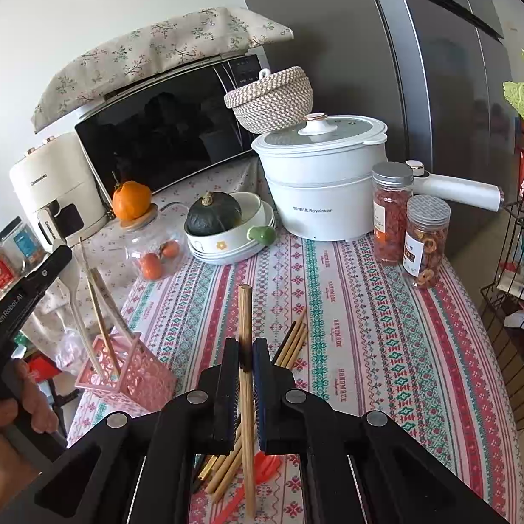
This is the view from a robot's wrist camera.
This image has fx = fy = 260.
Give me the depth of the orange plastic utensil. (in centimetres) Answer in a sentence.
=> The z-distance from the camera to the orange plastic utensil is 20.5 centimeters.
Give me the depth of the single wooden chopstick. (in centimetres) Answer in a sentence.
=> The z-distance from the camera to the single wooden chopstick is 12.9 centimeters.
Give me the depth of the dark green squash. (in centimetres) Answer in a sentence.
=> The z-distance from the camera to the dark green squash is 42.6 centimeters.
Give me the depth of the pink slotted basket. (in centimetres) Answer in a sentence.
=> The z-distance from the camera to the pink slotted basket is 23.5 centimeters.
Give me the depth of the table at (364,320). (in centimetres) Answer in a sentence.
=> The z-distance from the camera to the table is 30.6 centimeters.
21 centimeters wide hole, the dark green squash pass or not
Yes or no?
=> Yes
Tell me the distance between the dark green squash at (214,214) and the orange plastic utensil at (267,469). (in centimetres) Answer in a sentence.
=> The actual distance between the dark green squash and the orange plastic utensil is close to 37.5 centimeters.
